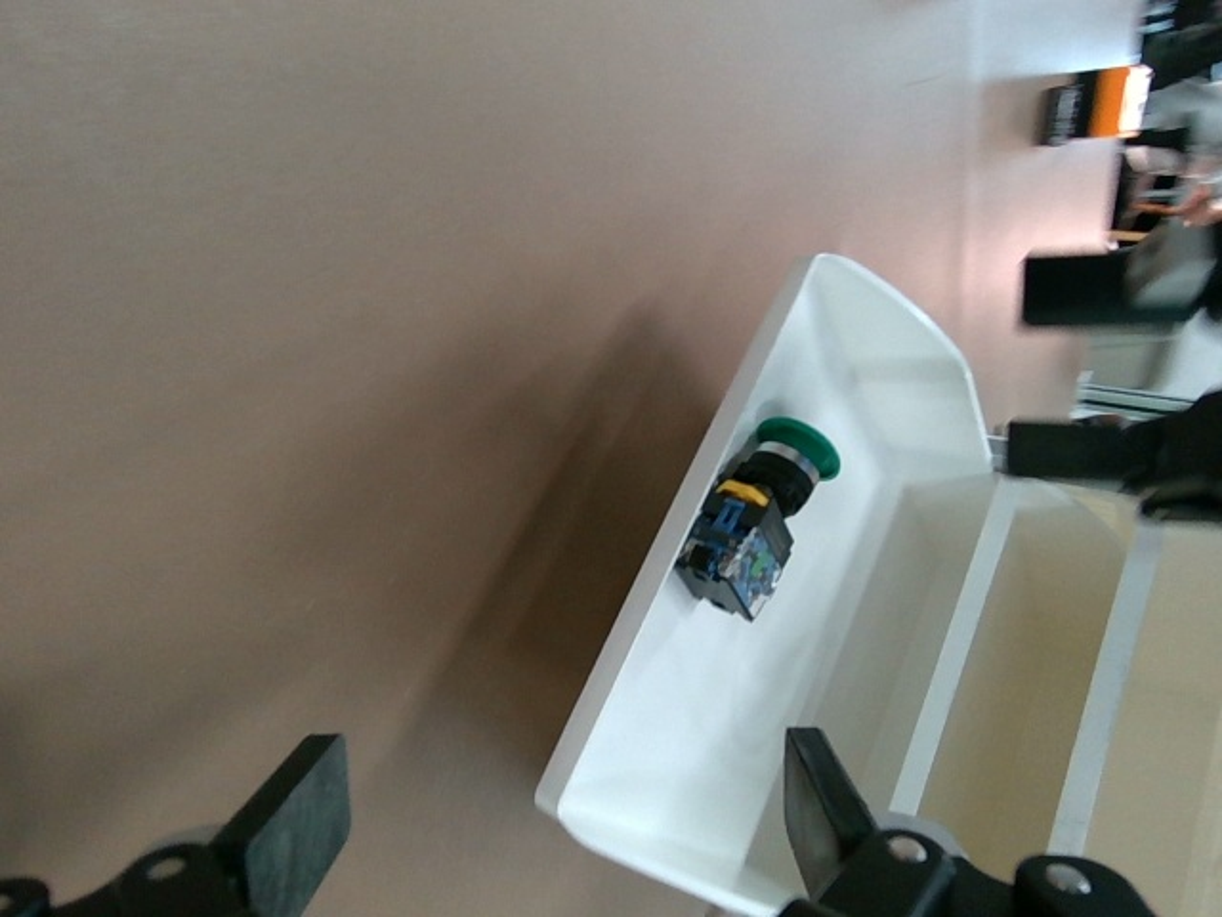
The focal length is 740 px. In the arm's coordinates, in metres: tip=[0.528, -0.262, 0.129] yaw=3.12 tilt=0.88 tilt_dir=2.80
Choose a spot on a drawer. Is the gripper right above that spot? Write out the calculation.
Drawer: pixel (650, 803)
Going straight down, the gripper lands at: (283, 573)
Offset right in the image ≈ 0.114 m
Offset up in the image ≈ -0.142 m
Image right, in the arm's axes = (cos(yaw), sin(yaw)) = (cos(3.12), sin(3.12)) = (-1.000, 0.022)
Image up, in the arm's axes = (-sin(yaw), cos(yaw)) = (-0.022, -1.000)
Move = offset right * image right + offset up * image up = 0.114 * (-1.000, 0.022) + (-0.142) * (-0.022, -1.000) = (-0.111, 0.145) m
Goal = tip + move = (0.528, -0.262) + (-0.111, 0.145) = (0.417, -0.117) m
Length of the move = sqrt((-0.111)^2 + 0.145^2) = 0.183 m
Lined up (within 0.02 m)? 0.183 >= 0.02, so no
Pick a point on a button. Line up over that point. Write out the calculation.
Button: pixel (758, 520)
Going straight down, the gripper lands at: (283, 573)
Offset right in the image ≈ 0.143 m
Offset up in the image ≈ -0.004 m
Image right, in the arm's axes = (cos(yaw), sin(yaw)) = (cos(3.12), sin(3.12)) = (-1.000, 0.022)
Image up, in the arm's axes = (-sin(yaw), cos(yaw)) = (-0.022, -1.000)
Move = offset right * image right + offset up * image up = 0.143 * (-1.000, 0.022) + (-0.004) * (-0.022, -1.000) = (-0.143, 0.007) m
Goal = tip + move = (0.528, -0.262) + (-0.143, 0.007) = (0.385, -0.255) m
Length of the move = sqrt((-0.143)^2 + 0.007^2) = 0.143 m
Lined up before moving (within 0.02 m)? 0.143 >= 0.02, so no
